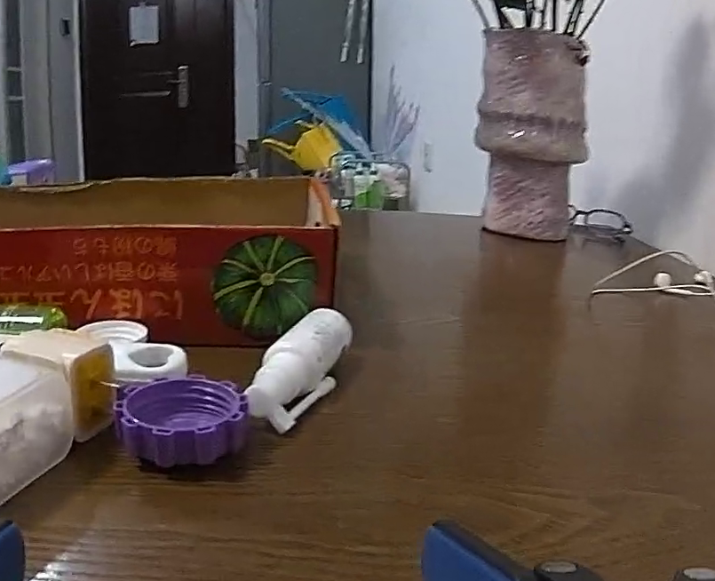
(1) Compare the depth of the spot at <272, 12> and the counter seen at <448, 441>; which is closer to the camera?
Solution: Between the counter seen at <448, 441> and the spot at <272, 12>, the nearer to the camera turns out to be the counter seen at <448, 441>.
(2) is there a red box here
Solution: Yes
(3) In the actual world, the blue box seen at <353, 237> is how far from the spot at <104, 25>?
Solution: I can't tell, because I don't see any blue box.
